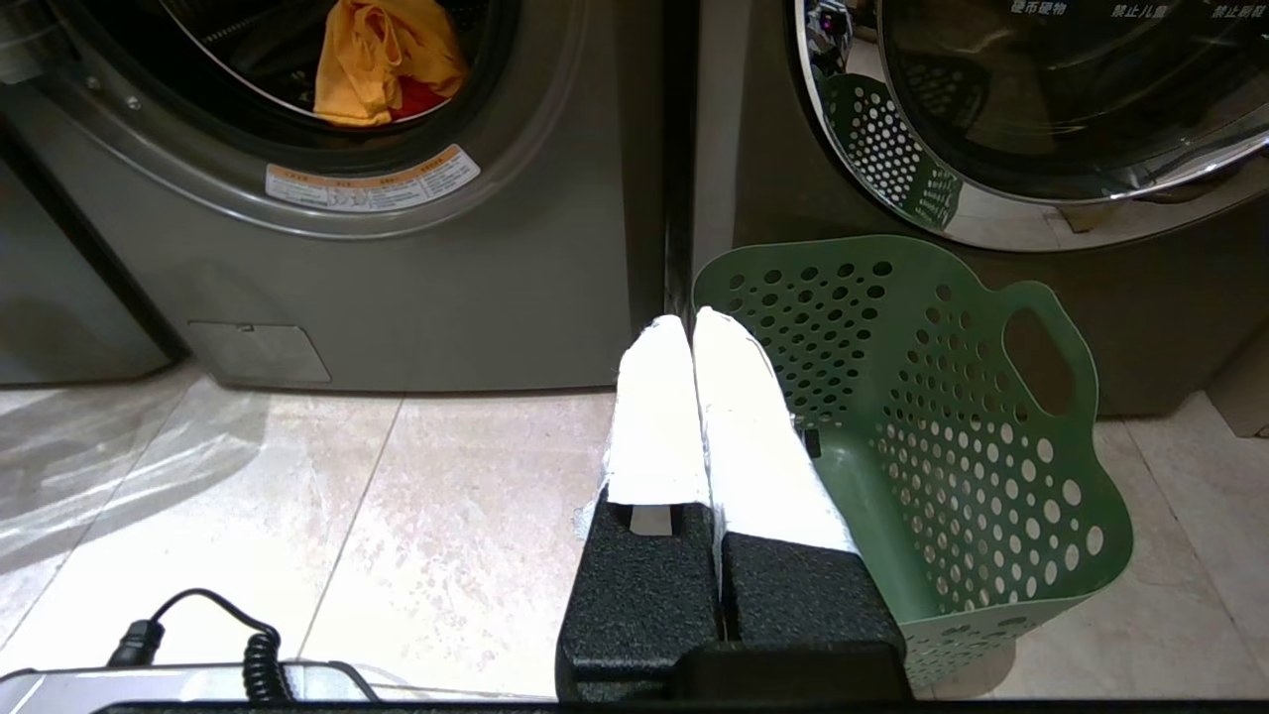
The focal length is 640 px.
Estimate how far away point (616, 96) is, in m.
0.625
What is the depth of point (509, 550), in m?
0.803
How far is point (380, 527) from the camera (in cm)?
83.3
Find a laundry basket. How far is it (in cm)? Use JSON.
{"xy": [952, 416], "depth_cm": 66.7}
